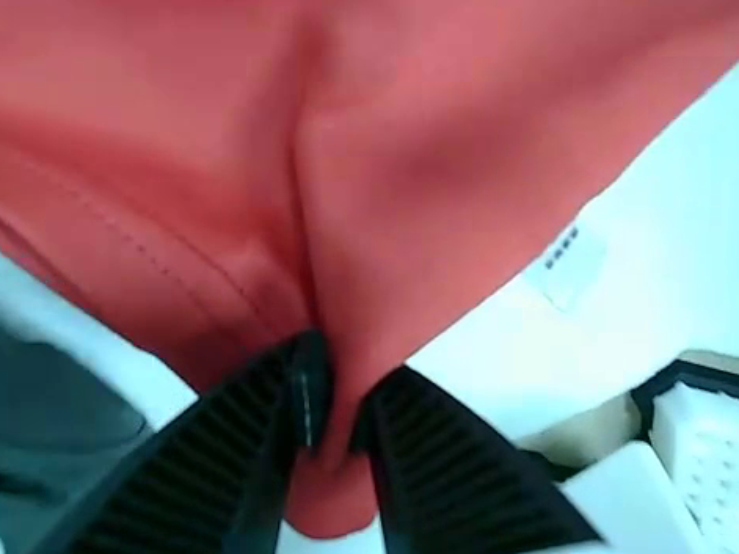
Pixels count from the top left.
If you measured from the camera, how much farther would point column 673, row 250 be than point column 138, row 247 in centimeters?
approx. 4.2 centimeters

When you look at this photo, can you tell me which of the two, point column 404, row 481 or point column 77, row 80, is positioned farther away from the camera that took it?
point column 77, row 80

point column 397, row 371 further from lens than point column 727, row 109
no

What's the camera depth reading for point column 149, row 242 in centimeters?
approx. 14.9 centimeters

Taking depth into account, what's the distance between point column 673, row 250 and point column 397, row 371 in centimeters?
approx. 10.2 centimeters

